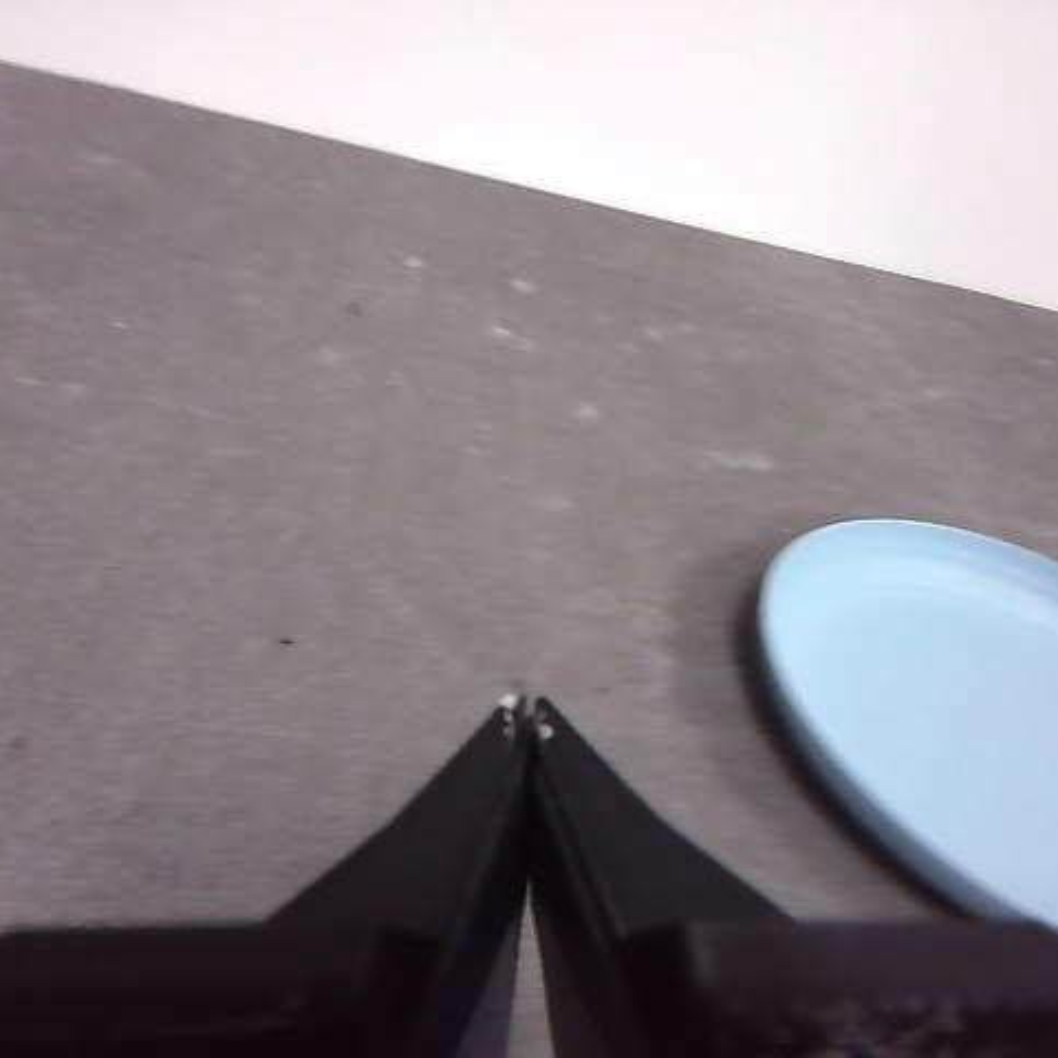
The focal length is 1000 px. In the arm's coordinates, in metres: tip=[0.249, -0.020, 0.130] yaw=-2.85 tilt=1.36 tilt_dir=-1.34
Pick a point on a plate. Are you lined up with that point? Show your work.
Plate: pixel (1003, 726)
Where the gripper would land if lowered straight down: below the picture
Offset right in the picture ≈ 0.205 m
Offset up in the picture ≈ 0.163 m
Picture right, in the arm's axes = (cos(yaw), sin(yaw)) = (cos(-2.85), sin(-2.85)) = (-0.958, -0.287)
Picture up, in the arm's axes = (-sin(yaw), cos(yaw)) = (0.287, -0.958)
Move = offset right × picture right + offset up × picture up = 0.205 × (-0.958, -0.287) + 0.163 × (0.287, -0.958) = (-0.150, -0.215) m
Goal = tip + move = (0.249, -0.020) + (-0.150, -0.215) = (0.099, -0.235) m
Distance to move = √((-0.150)² + (-0.215)²) = 0.262 m
Lined up (within 0.02 m)? 0.262 ≥ 0.02, so no
